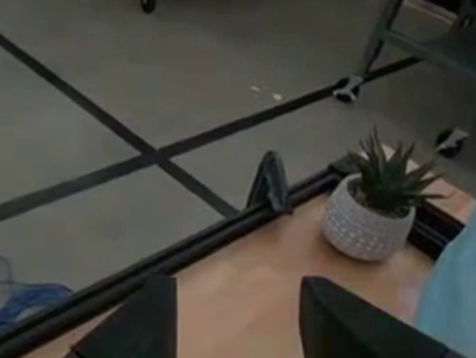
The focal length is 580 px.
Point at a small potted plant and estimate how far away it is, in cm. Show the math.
Pixel: (376, 197)
Edges: (348, 177), (412, 225)
Span in pixels = sqrt((412 - 348)^2 + (225 - 177)^2) = 80 px
Real span: about 8.4 cm
Depth = focal length * real span / span in pixels = 580 * 8.4 / 80 = 60.9 cm
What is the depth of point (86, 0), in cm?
335.1
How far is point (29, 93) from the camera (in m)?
2.423
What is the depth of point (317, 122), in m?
2.710
